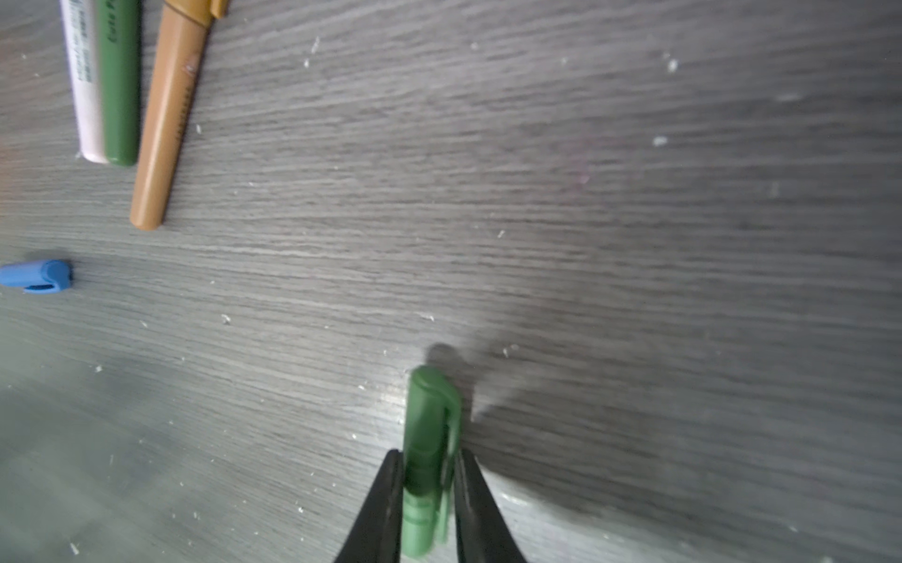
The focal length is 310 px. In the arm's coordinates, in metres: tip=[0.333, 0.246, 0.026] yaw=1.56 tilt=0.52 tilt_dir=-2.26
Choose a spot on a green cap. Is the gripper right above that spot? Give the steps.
Green cap: at (433, 397)
Spot straight below the gripper: (427, 464)
Error right in the picture ≈ 0.002 m
Error up in the picture ≈ 0.019 m
Picture right, in the arm's axes = (cos(yaw), sin(yaw)) = (cos(1.56), sin(1.56)) = (0.011, 1.000)
Picture up, in the arm's axes = (-sin(yaw), cos(yaw)) = (-1.000, 0.011)
Move = error right * picture right + error up * picture up = 0.002 * (0.011, 1.000) + 0.019 * (-1.000, 0.011) = (-0.019, 0.002) m
Goal = tip + move = (0.333, 0.246) + (-0.019, 0.002) = (0.314, 0.248) m
Distance to move = sqrt((-0.019)^2 + 0.002^2) = 0.019 m
Lined up (within 0.02 m)? 0.019 < 0.02, so yes
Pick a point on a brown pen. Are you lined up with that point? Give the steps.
Brown pen: at (155, 167)
Spot straight below the gripper: (427, 464)
Error right in the picture ≈ -0.115 m
Error up in the picture ≈ 0.089 m
Picture right, in the arm's axes = (cos(yaw), sin(yaw)) = (cos(1.56), sin(1.56)) = (0.011, 1.000)
Picture up, in the arm's axes = (-sin(yaw), cos(yaw)) = (-1.000, 0.011)
Move = error right * picture right + error up * picture up = -0.115 * (0.011, 1.000) + 0.089 * (-1.000, 0.011) = (-0.090, -0.114) m
Goal = tip + move = (0.333, 0.246) + (-0.090, -0.114) = (0.243, 0.132) m
Distance to move = sqrt((-0.090)^2 + (-0.114)^2) = 0.145 m
Lined up (within 0.02 m)? 0.145 >= 0.02, so no
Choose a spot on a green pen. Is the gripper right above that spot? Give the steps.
Green pen: at (114, 57)
Spot straight below the gripper: (427, 464)
Error right in the picture ≈ -0.129 m
Error up in the picture ≈ 0.128 m
Picture right, in the arm's axes = (cos(yaw), sin(yaw)) = (cos(1.56), sin(1.56)) = (0.011, 1.000)
Picture up, in the arm's axes = (-sin(yaw), cos(yaw)) = (-1.000, 0.011)
Move = error right * picture right + error up * picture up = -0.129 * (0.011, 1.000) + 0.128 * (-1.000, 0.011) = (-0.129, -0.128) m
Goal = tip + move = (0.333, 0.246) + (-0.129, -0.128) = (0.204, 0.118) m
Distance to move = sqrt((-0.129)^2 + (-0.128)^2) = 0.182 m
Lined up (within 0.02 m)? 0.182 >= 0.02, so no
